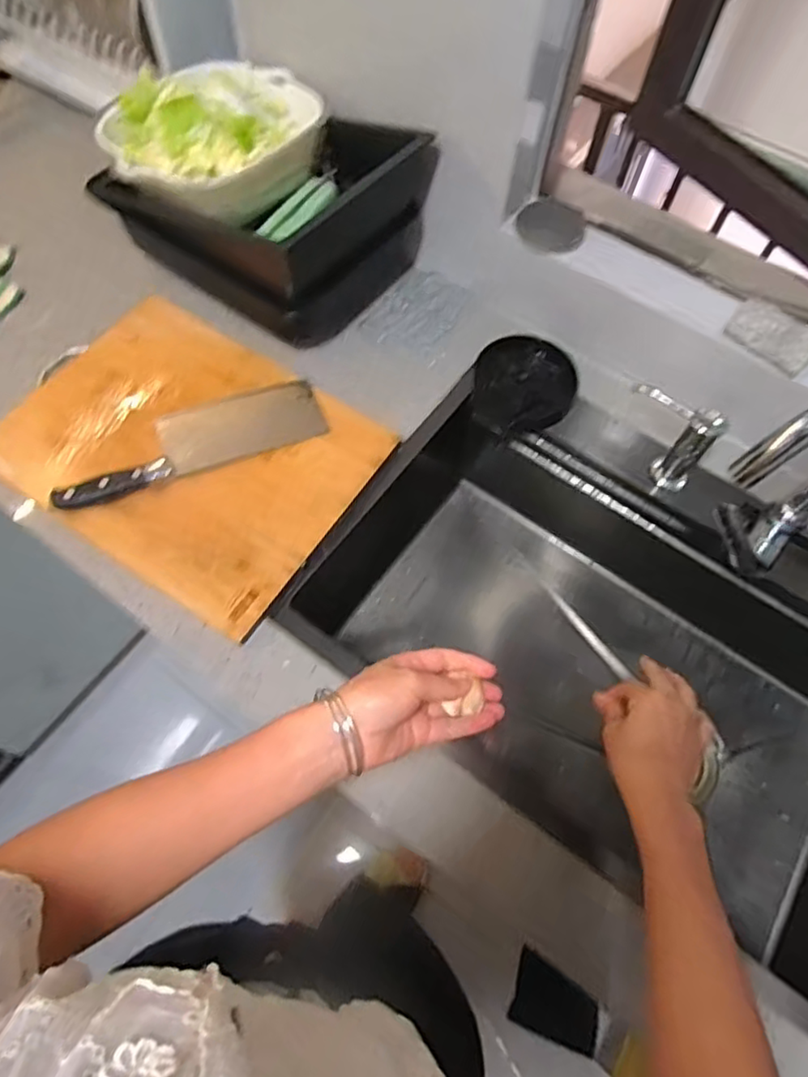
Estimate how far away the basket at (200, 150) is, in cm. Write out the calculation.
Opposite edges: (94, 137), (321, 137)
True span ≈ 25.6 cm
Span in pixels = 321 - 94 = 227 px
Focal length ≈ 640 px
Depth = focal length * true span / span in pixels = 640 * 25.6 / 227 = 72.2 cm
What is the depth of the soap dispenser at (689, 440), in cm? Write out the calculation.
Opposite edges: (658, 388), (658, 489)
True span ≈ 11.2 cm
Span in pixels = 489 - 388 = 101 px
Depth = focal length * true span / span in pixels = 640 * 11.2 / 101 = 71.0 cm
